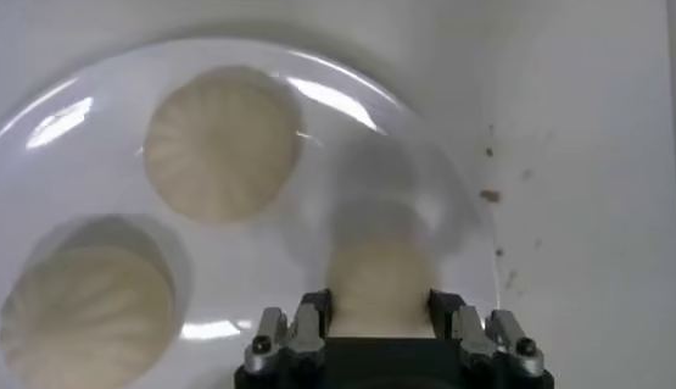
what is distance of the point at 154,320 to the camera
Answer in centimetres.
24.6

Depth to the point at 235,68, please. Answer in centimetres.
24.3

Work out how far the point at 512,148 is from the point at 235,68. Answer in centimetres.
19.4

